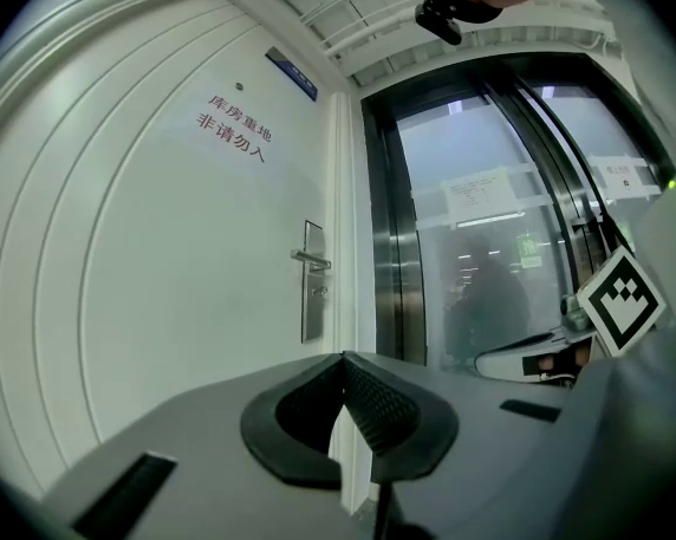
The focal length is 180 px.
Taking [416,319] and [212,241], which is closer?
[212,241]

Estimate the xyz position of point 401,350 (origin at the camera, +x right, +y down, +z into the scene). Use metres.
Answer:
(0.283, 0.363, 0.739)

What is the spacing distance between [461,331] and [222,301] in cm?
82.6

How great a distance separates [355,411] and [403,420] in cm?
3.8

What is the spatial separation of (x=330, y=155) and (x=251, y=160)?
0.362 meters

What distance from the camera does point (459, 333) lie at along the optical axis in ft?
2.100

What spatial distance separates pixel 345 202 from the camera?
598 millimetres

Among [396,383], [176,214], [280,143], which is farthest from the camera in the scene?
[280,143]

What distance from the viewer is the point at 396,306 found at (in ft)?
2.540

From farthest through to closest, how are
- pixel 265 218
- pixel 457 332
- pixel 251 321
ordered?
pixel 457 332 → pixel 265 218 → pixel 251 321

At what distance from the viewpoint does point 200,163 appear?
25.6 centimetres

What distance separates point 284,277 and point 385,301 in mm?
468

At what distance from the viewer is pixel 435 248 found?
750mm

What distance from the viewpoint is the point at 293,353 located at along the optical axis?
1.316 feet

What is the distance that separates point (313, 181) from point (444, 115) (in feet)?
3.313

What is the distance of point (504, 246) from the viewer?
57.0 cm

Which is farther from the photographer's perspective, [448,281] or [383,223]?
[383,223]

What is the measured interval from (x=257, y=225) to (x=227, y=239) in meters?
0.077

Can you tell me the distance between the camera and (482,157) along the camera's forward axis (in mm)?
639

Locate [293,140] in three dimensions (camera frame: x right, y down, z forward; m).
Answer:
(-0.137, -0.400, 0.467)

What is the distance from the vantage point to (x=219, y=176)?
11.40 inches

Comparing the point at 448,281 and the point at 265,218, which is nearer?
the point at 265,218

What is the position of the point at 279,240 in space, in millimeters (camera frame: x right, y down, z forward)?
(-139, -70, 410)
